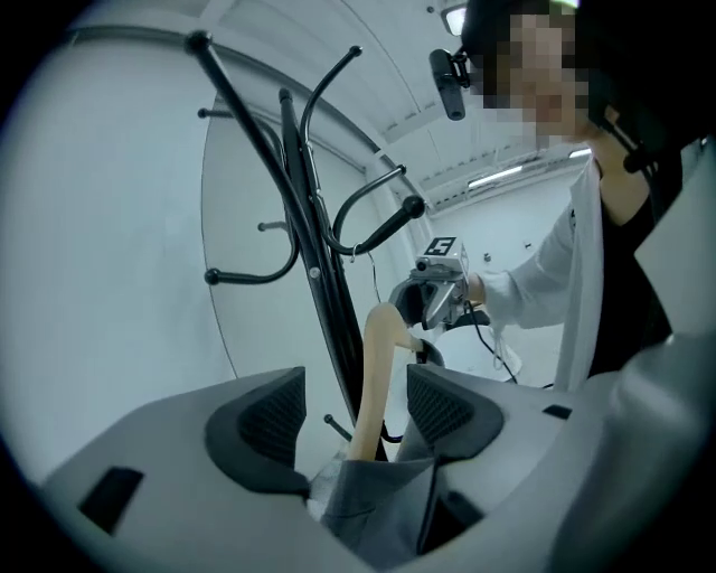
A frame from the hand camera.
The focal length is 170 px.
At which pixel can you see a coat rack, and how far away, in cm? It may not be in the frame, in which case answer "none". <314, 245>, 19 cm
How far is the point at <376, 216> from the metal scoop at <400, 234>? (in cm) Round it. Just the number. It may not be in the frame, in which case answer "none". none
